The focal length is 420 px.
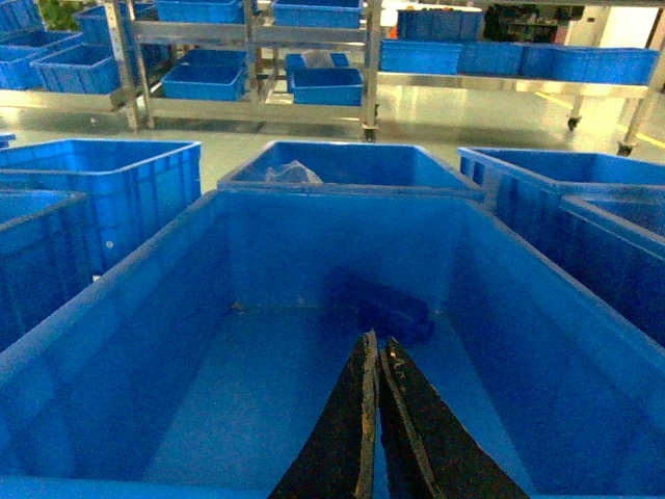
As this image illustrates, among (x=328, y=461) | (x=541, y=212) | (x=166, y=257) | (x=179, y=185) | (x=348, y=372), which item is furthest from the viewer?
(x=179, y=185)

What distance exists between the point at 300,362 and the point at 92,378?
0.237 m

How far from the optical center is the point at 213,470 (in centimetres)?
32.5

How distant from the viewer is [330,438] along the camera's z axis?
0.223 feet

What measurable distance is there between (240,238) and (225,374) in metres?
0.172

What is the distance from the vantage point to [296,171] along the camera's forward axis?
745 millimetres

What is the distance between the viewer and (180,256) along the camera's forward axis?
373 mm

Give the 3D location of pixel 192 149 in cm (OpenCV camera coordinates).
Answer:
(-32.1, -23.5, 90.0)

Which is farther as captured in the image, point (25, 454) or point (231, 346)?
point (231, 346)

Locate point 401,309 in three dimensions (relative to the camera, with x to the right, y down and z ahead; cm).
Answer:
(6.6, 5.7, 47.4)

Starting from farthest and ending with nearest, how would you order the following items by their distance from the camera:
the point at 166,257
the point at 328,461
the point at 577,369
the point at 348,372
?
1. the point at 166,257
2. the point at 577,369
3. the point at 348,372
4. the point at 328,461

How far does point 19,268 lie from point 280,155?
0.629m

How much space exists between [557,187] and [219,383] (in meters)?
0.469

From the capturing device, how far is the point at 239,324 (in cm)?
50.8

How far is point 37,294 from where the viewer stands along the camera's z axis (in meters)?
0.407

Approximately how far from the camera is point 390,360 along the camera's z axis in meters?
0.091

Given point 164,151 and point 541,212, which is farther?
point 164,151

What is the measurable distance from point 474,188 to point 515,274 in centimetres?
22.6

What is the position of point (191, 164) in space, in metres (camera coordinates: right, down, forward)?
(-0.323, -0.202, 0.901)

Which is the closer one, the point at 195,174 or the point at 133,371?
the point at 133,371

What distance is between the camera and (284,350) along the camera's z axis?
467 mm

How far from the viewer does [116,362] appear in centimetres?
26.6

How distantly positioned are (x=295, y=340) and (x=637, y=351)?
343 mm
